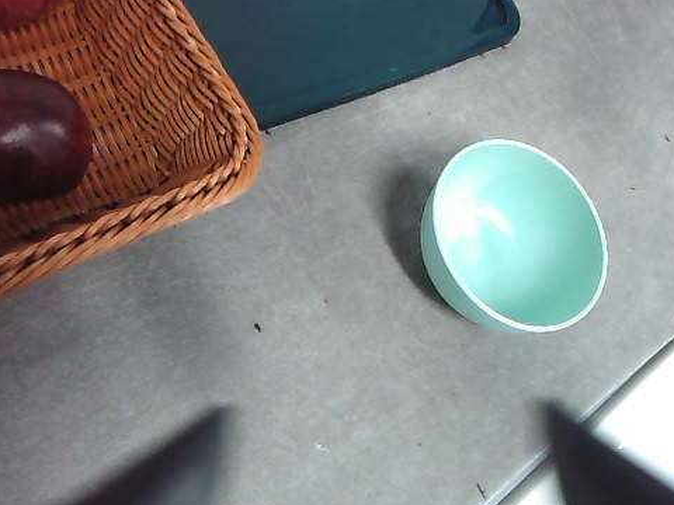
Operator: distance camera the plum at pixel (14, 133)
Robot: 0.276 m or so.
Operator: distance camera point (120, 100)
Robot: 0.357 m or so.
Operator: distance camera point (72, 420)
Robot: 0.305 m or so.
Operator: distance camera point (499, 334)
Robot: 0.402 m or so.
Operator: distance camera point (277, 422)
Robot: 0.335 m or so.
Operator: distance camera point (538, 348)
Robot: 0.409 m or so.
